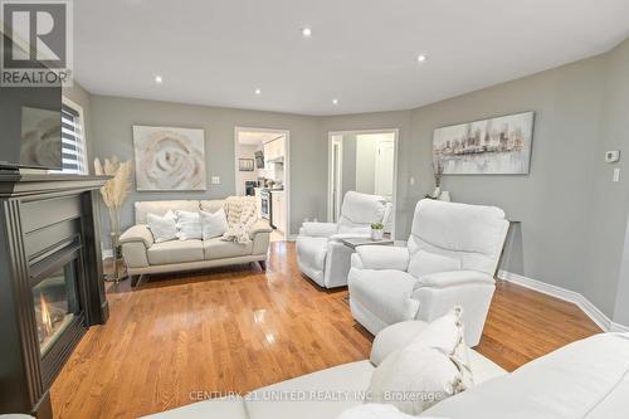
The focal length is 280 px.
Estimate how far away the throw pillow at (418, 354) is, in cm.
71.6
